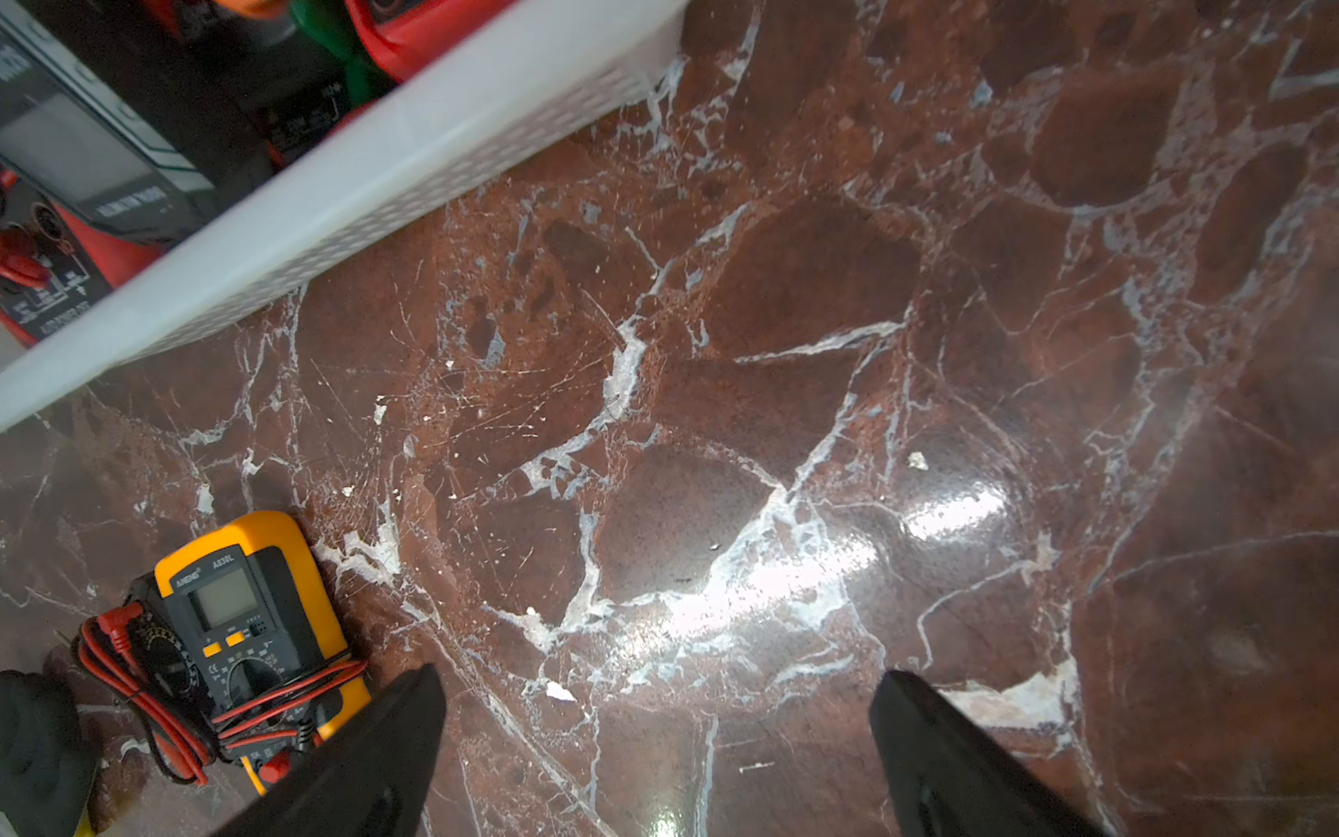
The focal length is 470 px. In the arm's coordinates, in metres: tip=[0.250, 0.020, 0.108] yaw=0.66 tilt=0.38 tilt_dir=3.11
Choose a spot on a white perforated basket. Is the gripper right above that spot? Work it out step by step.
White perforated basket: at (565, 59)
Where the gripper would land: (731, 494)
Offset right in the image: about -0.015 m
Offset up in the image: about 0.106 m
Image right, in the arm's axes = (cos(yaw), sin(yaw)) = (cos(0.66), sin(0.66)) = (0.790, 0.613)
Image up, in the arm's axes = (-sin(yaw), cos(yaw)) = (-0.613, 0.790)
Move = offset right * image right + offset up * image up = -0.015 * (0.790, 0.613) + 0.106 * (-0.613, 0.790) = (-0.077, 0.075) m
Goal = tip + move = (0.250, 0.020) + (-0.077, 0.075) = (0.173, 0.095) m
Length of the move = sqrt((-0.077)^2 + 0.075^2) = 0.107 m
Lined up (within 0.02 m)? 0.107 >= 0.02, so no
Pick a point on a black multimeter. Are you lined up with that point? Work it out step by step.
Black multimeter: at (123, 134)
Where the gripper would land: (731, 494)
Offset right in the image: about -0.127 m
Offset up in the image: about 0.105 m
Image right, in the arm's axes = (cos(yaw), sin(yaw)) = (cos(0.66), sin(0.66)) = (0.790, 0.613)
Image up, in the arm's axes = (-sin(yaw), cos(yaw)) = (-0.613, 0.790)
Move = offset right * image right + offset up * image up = -0.127 * (0.790, 0.613) + 0.105 * (-0.613, 0.790) = (-0.165, 0.005) m
Goal = tip + move = (0.250, 0.020) + (-0.165, 0.005) = (0.085, 0.025) m
Length of the move = sqrt((-0.165)^2 + 0.005^2) = 0.165 m
Lined up (within 0.02 m)? 0.165 >= 0.02, so no
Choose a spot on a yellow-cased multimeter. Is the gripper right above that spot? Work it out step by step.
Yellow-cased multimeter: at (248, 612)
Where the gripper would land: (731, 494)
Offset right in the image: about -0.245 m
Offset up in the image: about -0.078 m
Image right, in the arm's axes = (cos(yaw), sin(yaw)) = (cos(0.66), sin(0.66)) = (0.790, 0.613)
Image up, in the arm's axes = (-sin(yaw), cos(yaw)) = (-0.613, 0.790)
Move = offset right * image right + offset up * image up = -0.245 * (0.790, 0.613) + (-0.078) * (-0.613, 0.790) = (-0.146, -0.212) m
Goal = tip + move = (0.250, 0.020) + (-0.146, -0.212) = (0.104, -0.192) m
Length of the move = sqrt((-0.146)^2 + (-0.212)^2) = 0.257 m
Lined up (within 0.02 m)? 0.257 >= 0.02, so no
